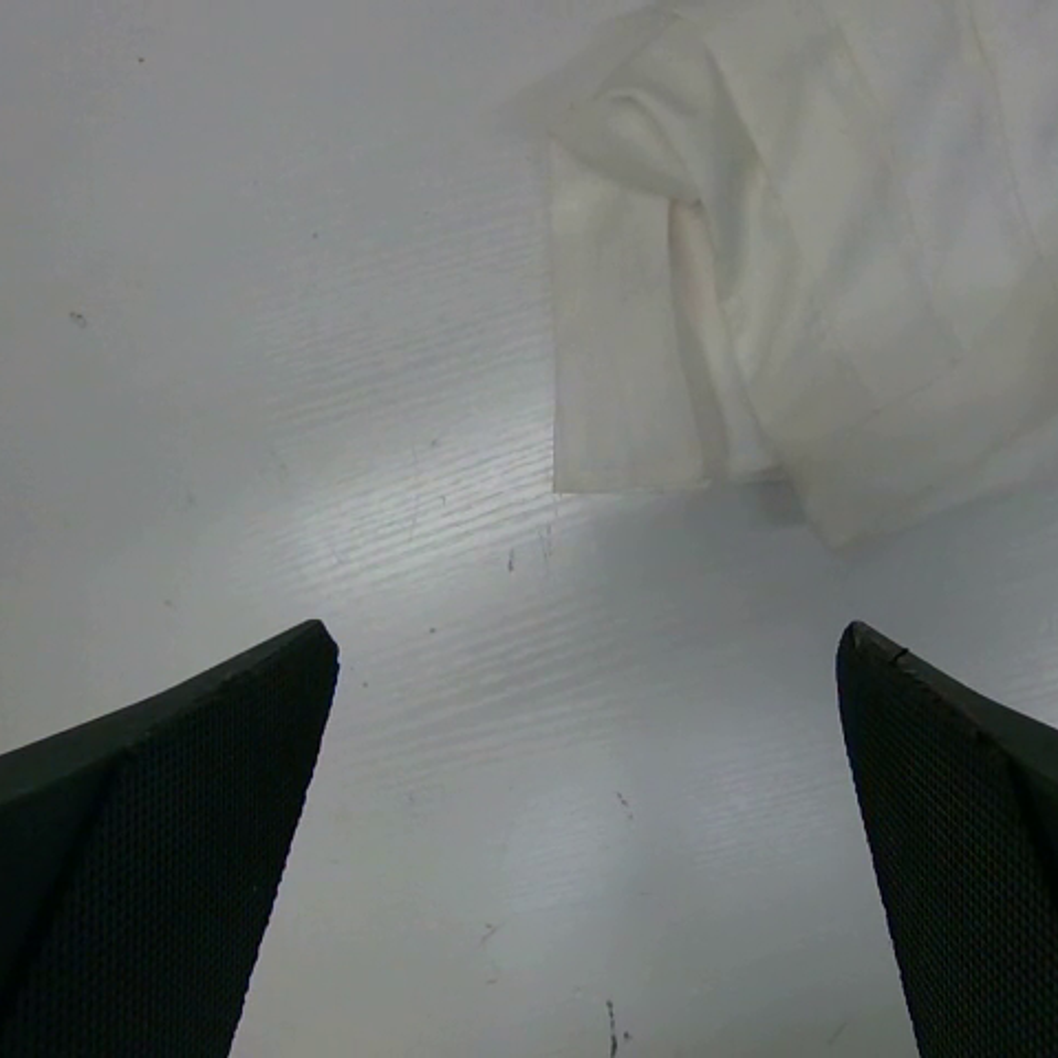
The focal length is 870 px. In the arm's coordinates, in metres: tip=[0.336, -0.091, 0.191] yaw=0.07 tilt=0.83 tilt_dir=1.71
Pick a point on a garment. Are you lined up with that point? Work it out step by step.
Garment: at (902, 254)
Going straight down, the gripper lands at: (634, 554)
Gap right in the picture ~ 0.094 m
Gap up in the picture ~ 0.109 m
Picture right, in the arm's axes = (cos(yaw), sin(yaw)) = (cos(0.07), sin(0.07)) = (0.998, 0.070)
Picture up, in the arm's axes = (-sin(yaw), cos(yaw)) = (-0.070, 0.998)
Move = gap right * picture right + gap up * picture up = 0.094 * (0.998, 0.070) + 0.109 * (-0.070, 0.998) = (0.086, 0.115) m
New position = tip + move = (0.336, -0.091) + (0.086, 0.115) = (0.422, 0.024) m
Distance to move = sqrt(0.086**2 + 0.115**2) = 0.144 m
Lined up (within 0.02 m)? 0.144 >= 0.02, so no
